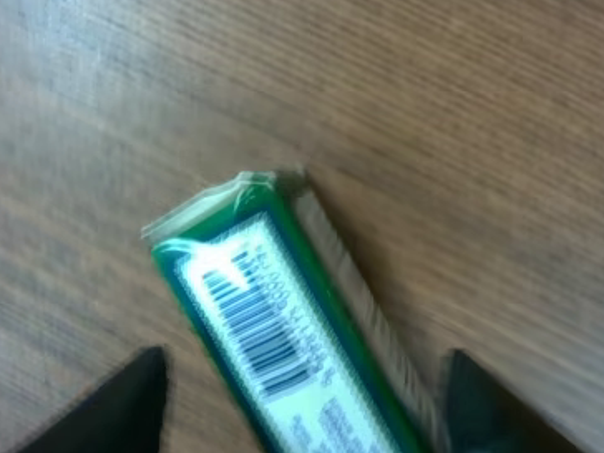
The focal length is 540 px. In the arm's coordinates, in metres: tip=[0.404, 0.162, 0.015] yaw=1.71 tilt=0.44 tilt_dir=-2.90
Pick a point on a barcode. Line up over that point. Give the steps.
Barcode: pixel (261, 334)
Going straight down, the gripper lands at: (304, 373)
Gap right in the picture ≈ -0.007 m
Gap up in the picture ≈ 0.008 m
Picture right, in the arm's axes = (cos(yaw), sin(yaw)) = (cos(1.71), sin(1.71)) = (-0.139, 0.990)
Picture up, in the arm's axes = (-sin(yaw), cos(yaw)) = (-0.990, -0.139)
Move = gap right * picture right + gap up * picture up = -0.007 * (-0.139, 0.990) + 0.008 * (-0.990, -0.139) = (-0.007, -0.008) m
Goal = tip + move = (0.404, 0.162) + (-0.007, -0.008) = (0.397, 0.154) m
Length of the move = sqrt((-0.007)^2 + (-0.008)^2) = 0.011 m
Lined up before the move (within 0.02 m)? 0.011 < 0.02, so yes
